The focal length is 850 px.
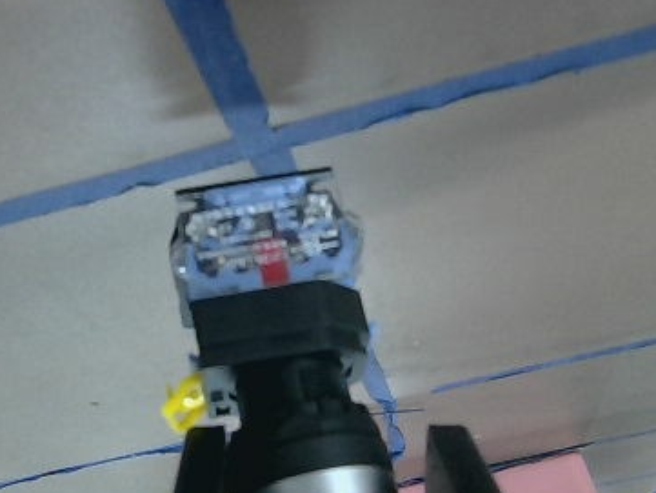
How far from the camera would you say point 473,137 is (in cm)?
21.0

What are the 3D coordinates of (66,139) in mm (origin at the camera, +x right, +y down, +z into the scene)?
(-56, -23, 179)

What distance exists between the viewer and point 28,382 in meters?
0.303

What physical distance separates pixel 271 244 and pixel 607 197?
0.443 feet

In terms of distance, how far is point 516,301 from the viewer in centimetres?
32.0

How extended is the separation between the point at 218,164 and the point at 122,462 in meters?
0.278

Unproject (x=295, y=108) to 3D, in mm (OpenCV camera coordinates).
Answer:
(-7, -30, 186)

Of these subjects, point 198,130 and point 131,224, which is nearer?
point 198,130

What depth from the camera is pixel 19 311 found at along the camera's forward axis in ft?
0.818

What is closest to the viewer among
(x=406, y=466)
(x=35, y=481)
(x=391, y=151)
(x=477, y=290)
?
(x=391, y=151)

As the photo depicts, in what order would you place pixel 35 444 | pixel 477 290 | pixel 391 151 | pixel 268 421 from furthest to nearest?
1. pixel 35 444
2. pixel 477 290
3. pixel 391 151
4. pixel 268 421

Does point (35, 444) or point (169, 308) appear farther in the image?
point (35, 444)

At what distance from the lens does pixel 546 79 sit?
0.194 metres

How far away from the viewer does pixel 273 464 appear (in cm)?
13.8

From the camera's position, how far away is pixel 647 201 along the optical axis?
0.862 feet

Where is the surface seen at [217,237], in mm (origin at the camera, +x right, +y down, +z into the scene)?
(-21, -2, 157)

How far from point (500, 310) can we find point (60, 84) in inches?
8.17

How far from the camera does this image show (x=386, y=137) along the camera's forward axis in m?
0.203

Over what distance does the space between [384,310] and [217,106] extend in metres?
0.141

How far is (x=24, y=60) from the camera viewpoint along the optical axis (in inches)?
6.10

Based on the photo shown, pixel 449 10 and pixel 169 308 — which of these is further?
pixel 169 308

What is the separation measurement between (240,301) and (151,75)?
50 millimetres

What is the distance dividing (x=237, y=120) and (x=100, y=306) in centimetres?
9.8
